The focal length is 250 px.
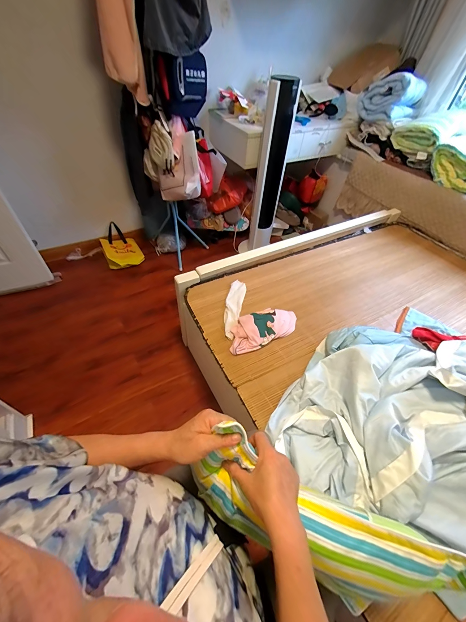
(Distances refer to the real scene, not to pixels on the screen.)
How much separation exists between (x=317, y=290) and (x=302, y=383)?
0.530 meters

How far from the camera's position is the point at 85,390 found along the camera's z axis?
129.0 cm

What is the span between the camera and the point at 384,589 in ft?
1.167

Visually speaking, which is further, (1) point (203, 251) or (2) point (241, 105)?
(1) point (203, 251)

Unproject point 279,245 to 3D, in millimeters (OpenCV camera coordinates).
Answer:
(225, -314, 1221)

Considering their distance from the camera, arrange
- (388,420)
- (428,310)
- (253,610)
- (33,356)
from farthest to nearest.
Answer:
1. (33,356)
2. (428,310)
3. (388,420)
4. (253,610)

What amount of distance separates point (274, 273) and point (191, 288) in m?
0.409

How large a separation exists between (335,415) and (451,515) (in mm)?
297

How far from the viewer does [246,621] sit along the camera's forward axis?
0.262m

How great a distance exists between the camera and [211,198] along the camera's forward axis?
1.873 meters

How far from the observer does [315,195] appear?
2.052m

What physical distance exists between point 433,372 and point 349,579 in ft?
1.861

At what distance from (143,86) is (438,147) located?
1544mm

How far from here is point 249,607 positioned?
277 mm

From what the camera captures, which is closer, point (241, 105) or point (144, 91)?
point (144, 91)

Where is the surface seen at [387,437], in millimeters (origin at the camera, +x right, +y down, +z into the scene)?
(378, 311, 622)

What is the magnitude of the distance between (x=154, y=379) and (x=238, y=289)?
24.84 inches

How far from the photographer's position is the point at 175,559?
269 millimetres

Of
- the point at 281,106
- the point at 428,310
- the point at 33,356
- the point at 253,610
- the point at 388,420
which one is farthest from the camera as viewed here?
the point at 33,356

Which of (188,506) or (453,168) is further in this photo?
(453,168)

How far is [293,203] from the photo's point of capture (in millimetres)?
2122

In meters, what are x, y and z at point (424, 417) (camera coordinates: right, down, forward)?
(0.503, 0.278, 0.665)

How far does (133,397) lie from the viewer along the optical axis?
3.990 feet
